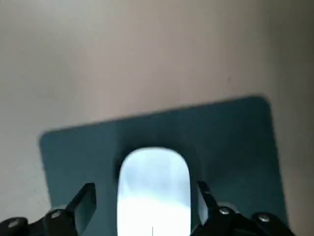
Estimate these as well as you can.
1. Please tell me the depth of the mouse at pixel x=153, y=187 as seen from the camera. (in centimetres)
14.1 centimetres
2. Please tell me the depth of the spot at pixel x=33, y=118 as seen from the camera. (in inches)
6.8 inches
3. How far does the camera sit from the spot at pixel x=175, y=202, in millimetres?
141 millimetres
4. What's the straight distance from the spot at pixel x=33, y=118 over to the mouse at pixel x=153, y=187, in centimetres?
12.5 centimetres
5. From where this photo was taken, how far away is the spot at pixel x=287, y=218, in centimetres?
15.7 centimetres
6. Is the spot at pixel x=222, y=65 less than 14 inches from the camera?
Yes
